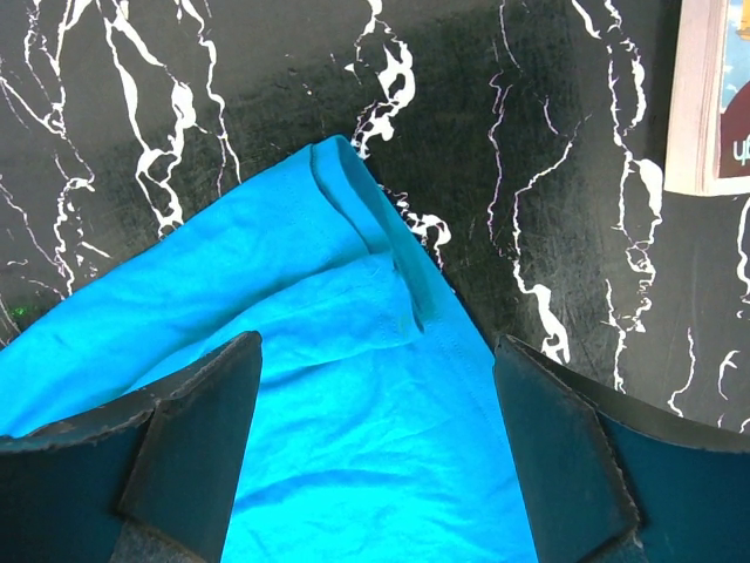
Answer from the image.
[request] Does the end effector have to travel left to line up with the book? Return JSON.
[reply] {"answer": false}
[request] How long is a straight line from the fingertips to the teal cloth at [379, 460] in metres? Return JSON.
[reply] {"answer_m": 0.144}
[request] How much further along its pointing direction must the tool tip go to reach the level of the book in metres? Return JSON.
[reply] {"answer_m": 0.082}
